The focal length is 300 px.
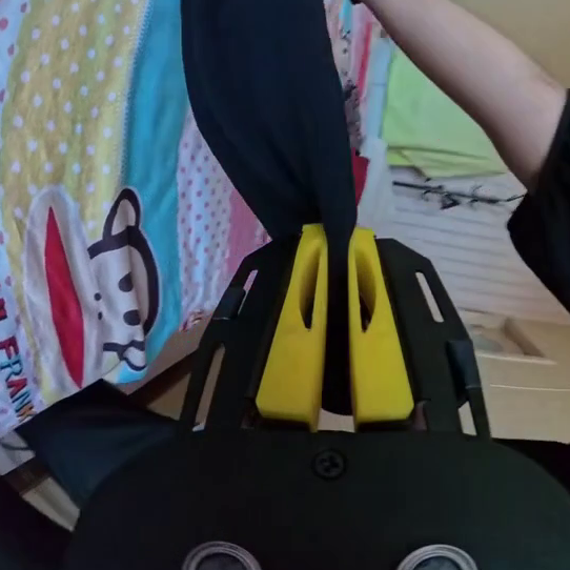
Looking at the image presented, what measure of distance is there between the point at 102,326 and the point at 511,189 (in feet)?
7.76

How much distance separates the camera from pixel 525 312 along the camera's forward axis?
1.95 metres

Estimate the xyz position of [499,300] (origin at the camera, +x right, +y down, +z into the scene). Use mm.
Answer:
(1707, 185, 1987)

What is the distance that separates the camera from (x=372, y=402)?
0.07 m

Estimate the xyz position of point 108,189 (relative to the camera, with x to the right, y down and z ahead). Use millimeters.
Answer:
(-134, -64, 195)

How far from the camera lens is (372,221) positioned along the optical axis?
2.273 feet

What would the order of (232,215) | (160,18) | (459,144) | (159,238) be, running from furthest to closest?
(459,144) > (232,215) > (159,238) > (160,18)

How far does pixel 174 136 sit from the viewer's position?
9.89 inches

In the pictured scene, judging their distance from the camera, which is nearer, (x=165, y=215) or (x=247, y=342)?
(x=247, y=342)

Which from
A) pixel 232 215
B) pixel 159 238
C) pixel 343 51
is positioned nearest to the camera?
pixel 159 238

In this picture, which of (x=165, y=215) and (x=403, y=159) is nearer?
(x=165, y=215)

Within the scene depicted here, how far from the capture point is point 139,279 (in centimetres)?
25.1

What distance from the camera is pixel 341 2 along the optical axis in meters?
0.48

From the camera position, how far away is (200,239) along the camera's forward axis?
33.1cm

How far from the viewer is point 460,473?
0.148 feet

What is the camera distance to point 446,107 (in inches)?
55.23

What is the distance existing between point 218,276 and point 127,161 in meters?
0.19

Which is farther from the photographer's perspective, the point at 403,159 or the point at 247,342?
the point at 403,159

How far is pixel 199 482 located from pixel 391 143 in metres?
1.88

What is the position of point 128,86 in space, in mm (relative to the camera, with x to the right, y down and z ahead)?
(-127, -140, 177)

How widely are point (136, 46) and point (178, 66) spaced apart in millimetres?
57

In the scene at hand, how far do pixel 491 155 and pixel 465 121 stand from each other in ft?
0.92

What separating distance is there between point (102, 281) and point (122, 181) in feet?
0.25
